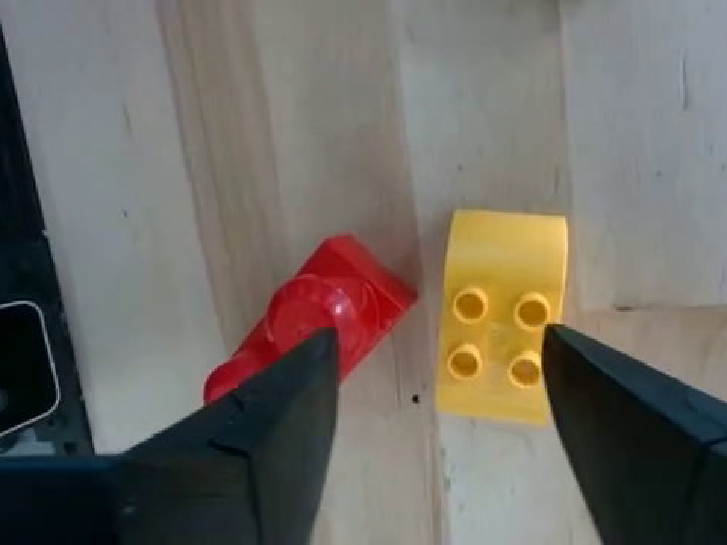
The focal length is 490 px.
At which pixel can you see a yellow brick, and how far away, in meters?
(500, 317), 0.130 meters

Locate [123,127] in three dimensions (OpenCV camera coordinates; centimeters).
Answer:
(-8.2, -5.0, 17.7)

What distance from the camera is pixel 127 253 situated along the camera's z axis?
185mm

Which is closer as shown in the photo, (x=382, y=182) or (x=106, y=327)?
(x=382, y=182)

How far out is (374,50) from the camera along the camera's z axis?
147 millimetres

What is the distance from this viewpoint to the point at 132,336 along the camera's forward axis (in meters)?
0.191

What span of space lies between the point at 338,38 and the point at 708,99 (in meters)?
0.105

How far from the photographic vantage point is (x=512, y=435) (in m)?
0.155

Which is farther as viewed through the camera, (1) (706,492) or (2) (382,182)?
(2) (382,182)

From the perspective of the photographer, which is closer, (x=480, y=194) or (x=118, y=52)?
(x=480, y=194)

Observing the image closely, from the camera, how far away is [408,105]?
147 millimetres

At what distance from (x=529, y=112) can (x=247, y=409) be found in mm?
112

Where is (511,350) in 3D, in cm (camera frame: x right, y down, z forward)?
(4.0, 2.1, 13.0)

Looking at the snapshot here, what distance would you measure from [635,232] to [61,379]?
0.670 ft

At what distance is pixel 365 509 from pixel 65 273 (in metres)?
0.141

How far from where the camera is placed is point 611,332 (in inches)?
5.53

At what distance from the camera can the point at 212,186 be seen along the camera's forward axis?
0.171 m

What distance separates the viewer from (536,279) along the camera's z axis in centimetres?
12.7
